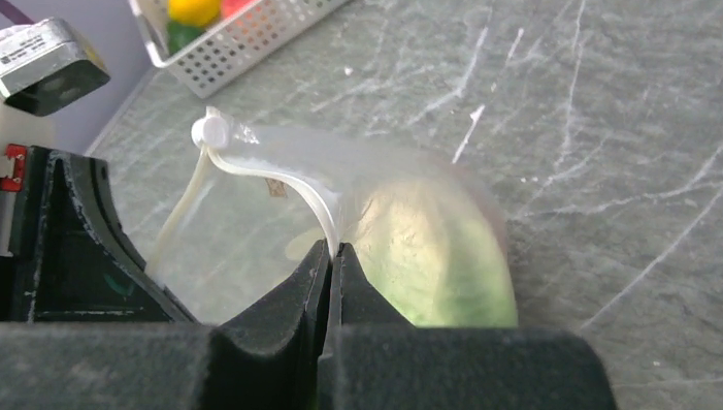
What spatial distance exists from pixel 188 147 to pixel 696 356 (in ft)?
1.875

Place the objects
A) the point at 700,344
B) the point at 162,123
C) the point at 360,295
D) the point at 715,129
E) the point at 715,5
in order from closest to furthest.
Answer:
the point at 360,295 → the point at 700,344 → the point at 715,129 → the point at 715,5 → the point at 162,123

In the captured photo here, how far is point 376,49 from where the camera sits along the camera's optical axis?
0.559 m

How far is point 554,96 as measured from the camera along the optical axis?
45.5 centimetres

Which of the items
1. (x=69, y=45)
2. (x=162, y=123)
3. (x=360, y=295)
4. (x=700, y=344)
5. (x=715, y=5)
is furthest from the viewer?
(x=162, y=123)

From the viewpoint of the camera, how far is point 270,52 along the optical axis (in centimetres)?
61.2

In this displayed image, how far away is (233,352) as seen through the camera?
0.130ft

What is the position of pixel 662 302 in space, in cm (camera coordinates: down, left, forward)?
(7.5, -23.2, 35.0)

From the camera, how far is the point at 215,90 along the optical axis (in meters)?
0.614

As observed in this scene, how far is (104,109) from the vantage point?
699 millimetres

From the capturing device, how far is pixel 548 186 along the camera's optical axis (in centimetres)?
41.7

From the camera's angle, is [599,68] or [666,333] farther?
[599,68]

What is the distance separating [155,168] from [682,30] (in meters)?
0.626

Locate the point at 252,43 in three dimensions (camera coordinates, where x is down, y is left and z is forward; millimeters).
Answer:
(-214, 146, 586)

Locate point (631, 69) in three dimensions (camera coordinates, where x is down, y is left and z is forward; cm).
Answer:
(-13.3, -26.6, 44.2)

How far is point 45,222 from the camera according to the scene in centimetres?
20.3

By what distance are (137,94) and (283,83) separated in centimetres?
26.1

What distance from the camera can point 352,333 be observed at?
0.034m

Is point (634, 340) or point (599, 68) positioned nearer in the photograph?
point (634, 340)

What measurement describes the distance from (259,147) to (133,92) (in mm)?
661

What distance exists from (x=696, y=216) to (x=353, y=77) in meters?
0.376

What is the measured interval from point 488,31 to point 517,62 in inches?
2.38

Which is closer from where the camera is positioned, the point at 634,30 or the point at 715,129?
the point at 715,129
